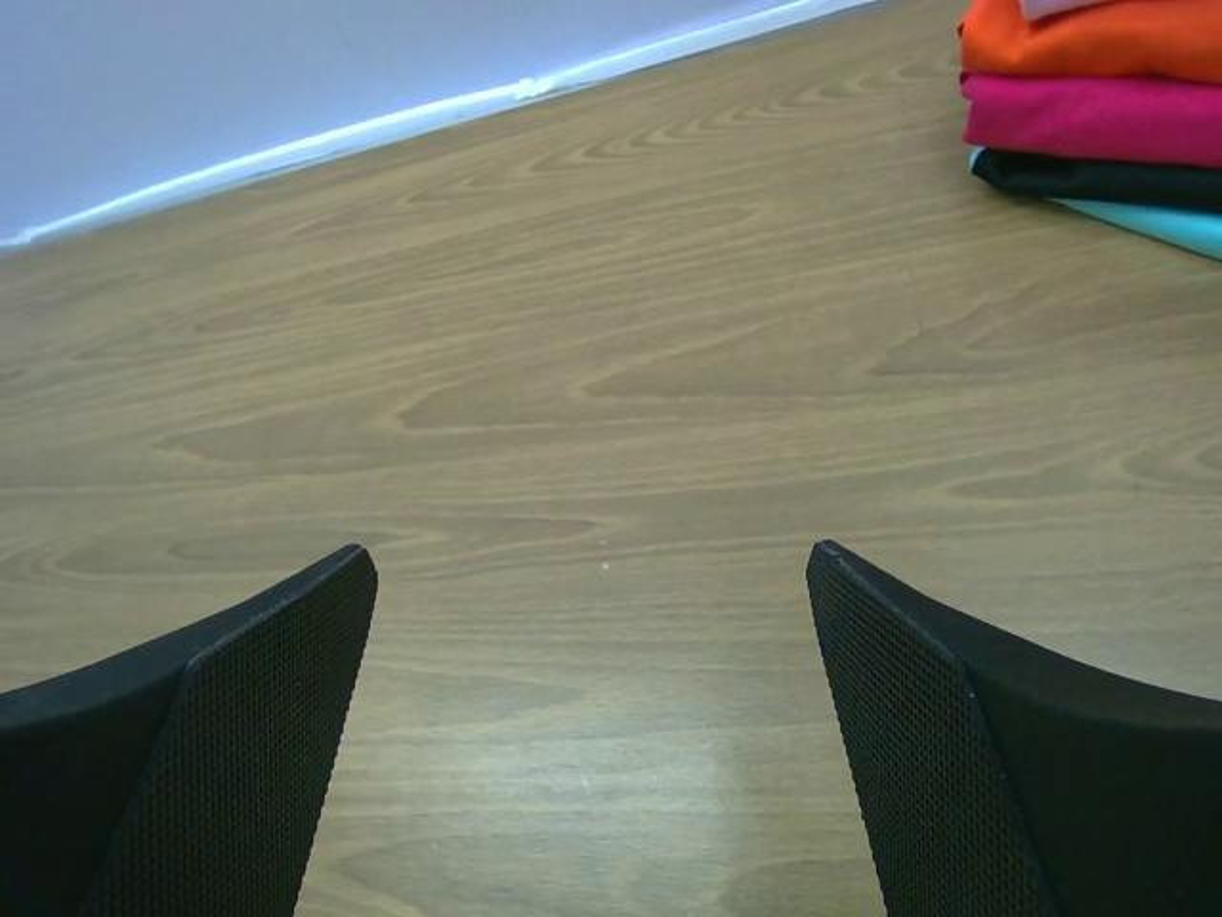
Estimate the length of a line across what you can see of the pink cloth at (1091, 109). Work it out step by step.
Physical size ≈ 2.7 cm
Edge pixels: (1088, 157), (1094, 79)
Apparent size = √((1094 − 1088)² + (157 − 79)²) = 78 px
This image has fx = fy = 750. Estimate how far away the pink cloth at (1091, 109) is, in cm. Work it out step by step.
Depth = focal length × physical size ÷ apparent size = 750 × 2.7 ÷ 78 = 26.0 cm
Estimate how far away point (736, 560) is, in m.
0.301
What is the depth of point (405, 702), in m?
0.325
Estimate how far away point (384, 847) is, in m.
0.298
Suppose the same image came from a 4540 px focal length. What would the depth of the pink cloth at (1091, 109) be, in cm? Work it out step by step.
Depth = focal length × physical size ÷ apparent size = 4540 × 2.7 ÷ 78 = 157.2 cm
